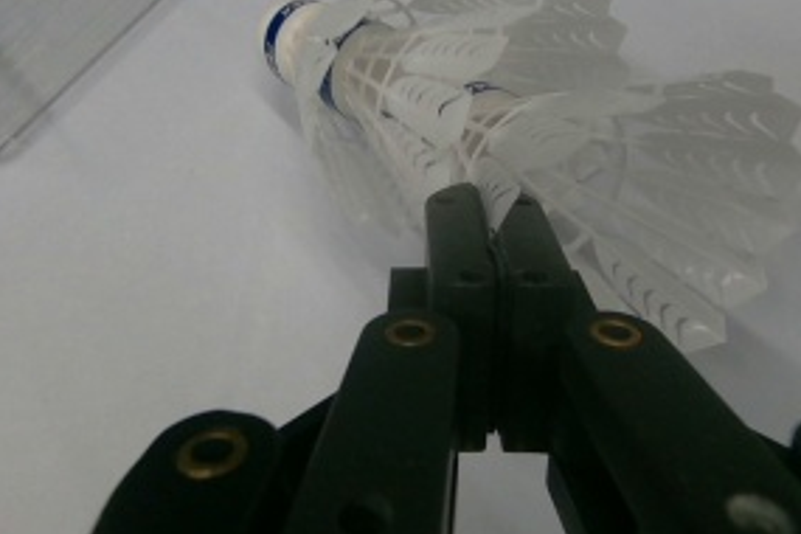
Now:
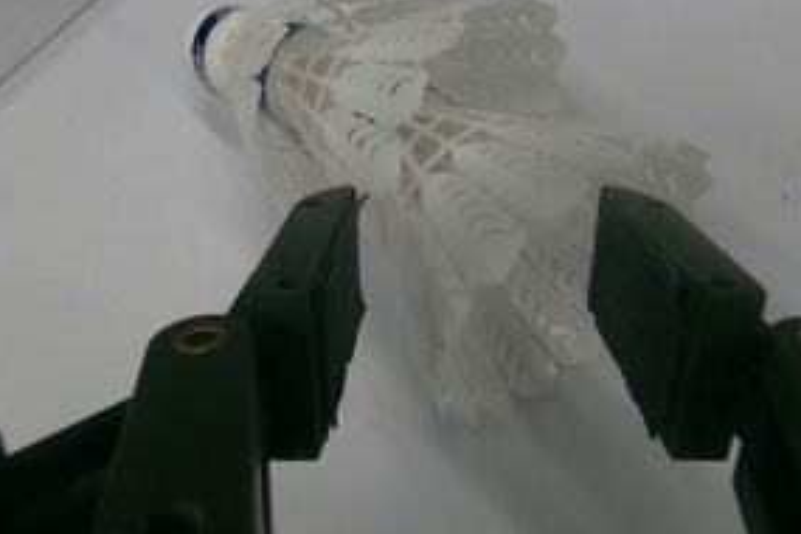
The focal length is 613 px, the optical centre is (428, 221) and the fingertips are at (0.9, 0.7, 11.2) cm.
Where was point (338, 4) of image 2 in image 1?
out of view
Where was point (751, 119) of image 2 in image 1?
out of view
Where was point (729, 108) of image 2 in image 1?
[794, 83]
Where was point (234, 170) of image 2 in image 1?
[300, 147]
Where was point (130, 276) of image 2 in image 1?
[208, 243]
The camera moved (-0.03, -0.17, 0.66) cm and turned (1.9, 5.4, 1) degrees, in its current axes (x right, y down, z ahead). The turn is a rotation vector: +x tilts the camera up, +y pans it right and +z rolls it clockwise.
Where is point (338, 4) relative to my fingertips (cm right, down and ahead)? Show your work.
Same point in image 1: out of view, so can't triangulate
Estimated depth: about 14.4 cm
Right of the camera = (x - centre x) * depth / focal length = (338 - 428) * 14.4 / 613 = -2.1 cm
Down from the camera = (y - centre y) * depth / focal length = (4 - 221) * 14.4 / 613 = -5.1 cm
From the fingertips = (right, down, depth) - fingertips = (-2.1, -5.1, 14.4) - (0.9, 0.7, 11.2) = (-3.0, -5.8, 3.2) cm
Between the fingers? no
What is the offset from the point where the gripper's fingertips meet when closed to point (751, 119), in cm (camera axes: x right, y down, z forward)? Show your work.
Same point in image 1: out of view, so can't triangulate
Estimated depth: about 14.8 cm
Right of the camera = (x - centre x) * depth / focal length = (751 - 428) * 14.8 / 613 = 7.8 cm
Down from the camera = (y - centre y) * depth / focal length = (119 - 221) * 14.8 / 613 = -2.5 cm
From the fingertips = (right, down, depth) - fingertips = (7.8, -2.5, 14.8) - (0.9, 0.7, 11.2) = (6.9, -3.2, 3.6) cm
Between the fingers? no
